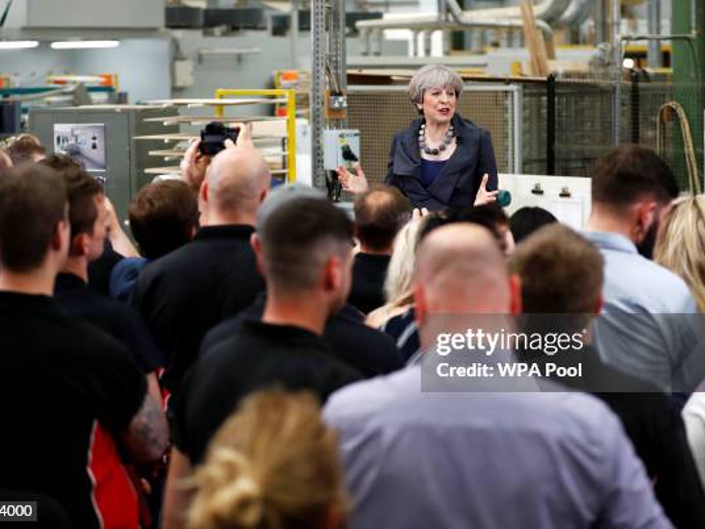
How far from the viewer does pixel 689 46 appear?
10140 mm

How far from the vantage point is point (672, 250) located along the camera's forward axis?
3713 millimetres

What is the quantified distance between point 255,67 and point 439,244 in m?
15.1

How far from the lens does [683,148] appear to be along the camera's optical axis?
371 inches

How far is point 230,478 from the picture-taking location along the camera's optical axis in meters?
1.62

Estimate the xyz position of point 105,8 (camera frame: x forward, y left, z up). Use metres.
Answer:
(13.59, 2.46, 2.55)

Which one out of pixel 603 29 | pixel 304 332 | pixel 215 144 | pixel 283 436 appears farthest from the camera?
pixel 603 29

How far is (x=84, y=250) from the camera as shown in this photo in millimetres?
3414

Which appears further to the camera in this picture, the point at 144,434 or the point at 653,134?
the point at 653,134

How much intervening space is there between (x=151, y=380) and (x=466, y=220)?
962 mm

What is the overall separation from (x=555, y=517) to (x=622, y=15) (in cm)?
1963

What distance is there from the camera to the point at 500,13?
16.3 m

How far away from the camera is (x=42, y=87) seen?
14.3 meters

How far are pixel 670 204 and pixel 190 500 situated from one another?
1.63m

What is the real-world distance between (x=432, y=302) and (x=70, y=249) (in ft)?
4.63

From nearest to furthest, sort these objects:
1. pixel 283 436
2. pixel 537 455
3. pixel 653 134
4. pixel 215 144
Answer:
pixel 283 436 → pixel 537 455 → pixel 215 144 → pixel 653 134

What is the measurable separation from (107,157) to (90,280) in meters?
4.04

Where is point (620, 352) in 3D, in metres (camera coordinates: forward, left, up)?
(3.29, -0.64, -0.21)

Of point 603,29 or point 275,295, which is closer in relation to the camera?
point 275,295

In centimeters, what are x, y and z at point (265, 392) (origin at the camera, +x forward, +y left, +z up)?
(180, 12, -17)

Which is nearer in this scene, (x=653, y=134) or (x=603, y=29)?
(x=653, y=134)

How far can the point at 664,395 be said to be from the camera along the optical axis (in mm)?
2656

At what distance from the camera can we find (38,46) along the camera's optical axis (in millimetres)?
15911
